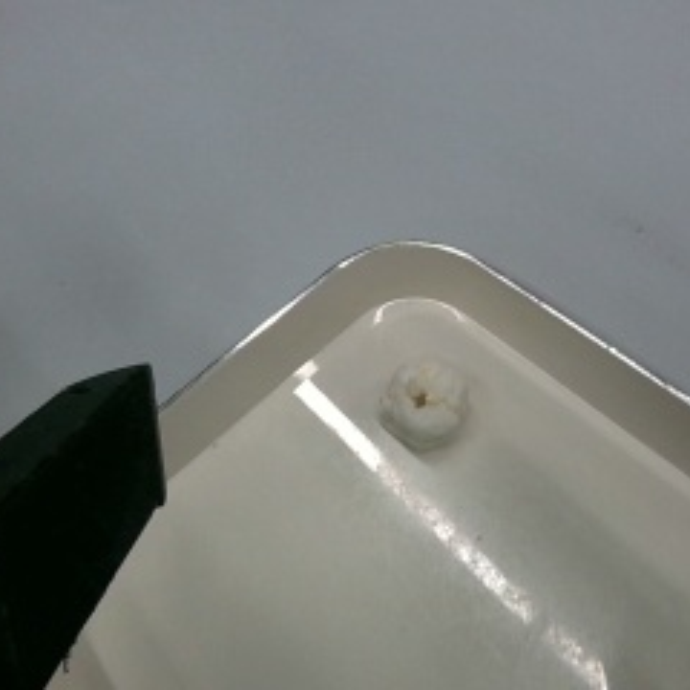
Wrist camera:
camera to the white puffy morsel @ (424, 401) distance pls
Give it in inches. A rough figure will do. Its depth is about 6 inches.
